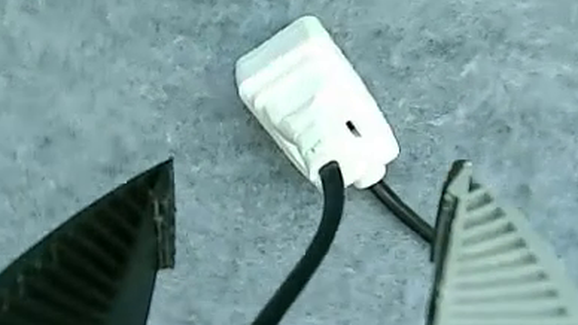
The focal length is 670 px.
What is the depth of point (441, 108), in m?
0.21
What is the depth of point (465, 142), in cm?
21.8
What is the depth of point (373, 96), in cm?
21.2
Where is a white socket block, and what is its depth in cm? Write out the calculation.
Pixel: (319, 103)
Edge pixels: (267, 42), (371, 186)
Size in pixels = sqrt((371 - 267)**2 + (186 - 42)**2) = 178 px
Actual size ~ 5.3 cm
Depth = focal length * actual size / size in pixels = 670 * 5.3 / 178 = 19.9 cm
